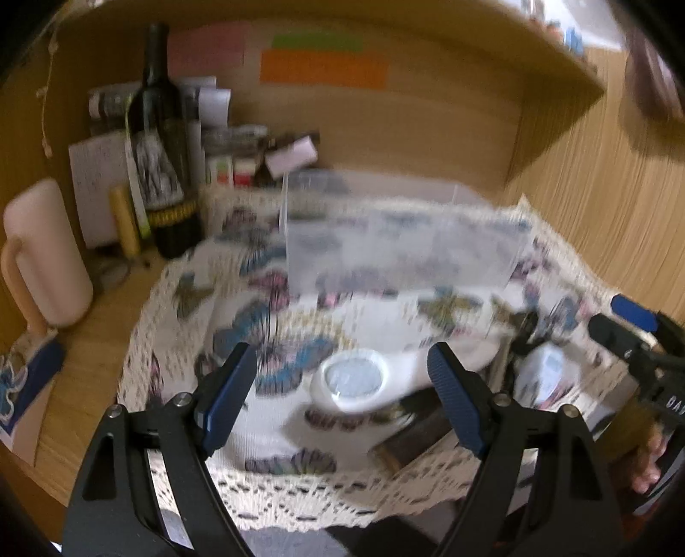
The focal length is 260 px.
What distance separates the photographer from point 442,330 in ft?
0.722

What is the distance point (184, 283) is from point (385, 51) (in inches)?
18.13

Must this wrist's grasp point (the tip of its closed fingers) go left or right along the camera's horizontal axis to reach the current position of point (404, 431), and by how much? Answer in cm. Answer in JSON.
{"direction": "right", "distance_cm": 3.9}

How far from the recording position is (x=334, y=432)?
0.141m

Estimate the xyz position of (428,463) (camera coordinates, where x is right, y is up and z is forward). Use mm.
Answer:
(52, -113, 124)

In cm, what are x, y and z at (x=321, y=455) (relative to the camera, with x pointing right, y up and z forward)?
(-1.2, -10.4, 12.7)

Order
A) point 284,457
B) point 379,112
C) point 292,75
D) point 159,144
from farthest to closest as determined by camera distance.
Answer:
1. point 379,112
2. point 292,75
3. point 159,144
4. point 284,457

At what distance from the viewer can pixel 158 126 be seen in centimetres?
18.7

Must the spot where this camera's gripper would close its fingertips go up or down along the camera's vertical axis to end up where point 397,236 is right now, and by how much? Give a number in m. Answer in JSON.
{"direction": "up", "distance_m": 0.068}

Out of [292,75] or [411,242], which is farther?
[292,75]

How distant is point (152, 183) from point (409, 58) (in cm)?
44.0

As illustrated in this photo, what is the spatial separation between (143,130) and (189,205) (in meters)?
0.110

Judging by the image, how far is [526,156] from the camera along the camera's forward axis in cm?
41.4

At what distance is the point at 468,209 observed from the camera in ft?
1.116

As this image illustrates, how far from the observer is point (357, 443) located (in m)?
0.136

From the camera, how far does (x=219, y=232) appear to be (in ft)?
1.020

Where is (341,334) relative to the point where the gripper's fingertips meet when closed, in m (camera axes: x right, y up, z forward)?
(-0.001, -0.011, 0.077)

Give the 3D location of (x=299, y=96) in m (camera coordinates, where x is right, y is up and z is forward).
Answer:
(-0.070, 0.296, 0.354)

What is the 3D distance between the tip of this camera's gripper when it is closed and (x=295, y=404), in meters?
0.062

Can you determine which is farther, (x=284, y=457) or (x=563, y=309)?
(x=563, y=309)

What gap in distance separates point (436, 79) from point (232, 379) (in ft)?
1.720

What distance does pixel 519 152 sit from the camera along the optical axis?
433 mm

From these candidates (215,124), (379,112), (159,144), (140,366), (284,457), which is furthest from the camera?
(379,112)

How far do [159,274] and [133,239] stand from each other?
7.8 cm

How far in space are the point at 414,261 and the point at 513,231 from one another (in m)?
0.121

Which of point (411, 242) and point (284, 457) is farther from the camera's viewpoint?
point (411, 242)

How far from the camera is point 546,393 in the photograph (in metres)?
0.141
